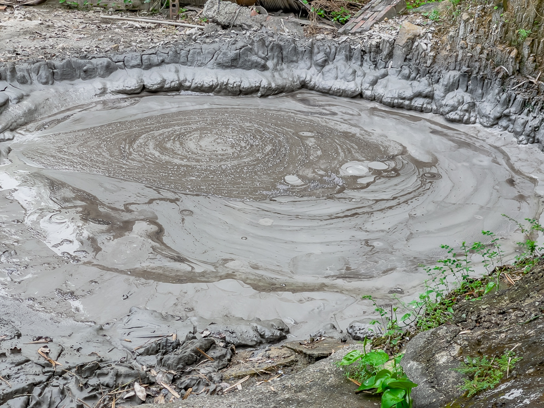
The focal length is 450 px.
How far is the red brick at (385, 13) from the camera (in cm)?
721.1
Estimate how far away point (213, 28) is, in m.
7.25
